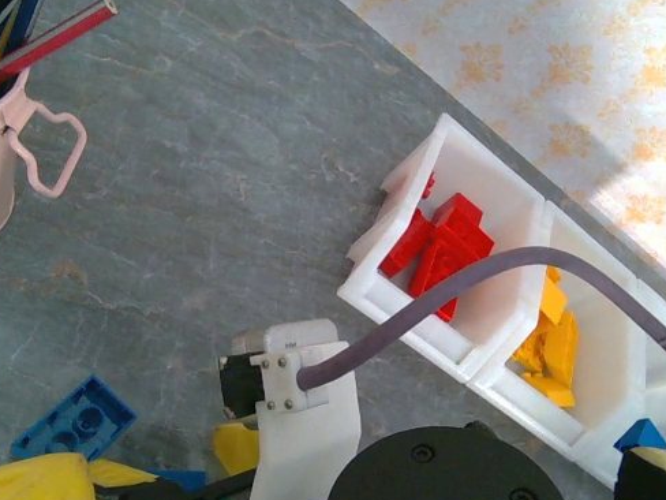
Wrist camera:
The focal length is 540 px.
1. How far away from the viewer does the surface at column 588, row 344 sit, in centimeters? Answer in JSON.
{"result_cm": 47.6}
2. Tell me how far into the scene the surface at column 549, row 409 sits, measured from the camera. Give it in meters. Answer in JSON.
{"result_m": 0.400}
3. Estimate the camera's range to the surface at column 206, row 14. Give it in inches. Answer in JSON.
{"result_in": 18.7}
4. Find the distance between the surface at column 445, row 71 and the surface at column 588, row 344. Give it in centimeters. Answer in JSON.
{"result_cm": 34.5}
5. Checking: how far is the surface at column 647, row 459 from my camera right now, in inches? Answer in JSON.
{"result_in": 3.2}
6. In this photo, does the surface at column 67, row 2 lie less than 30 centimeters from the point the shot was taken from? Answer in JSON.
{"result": false}
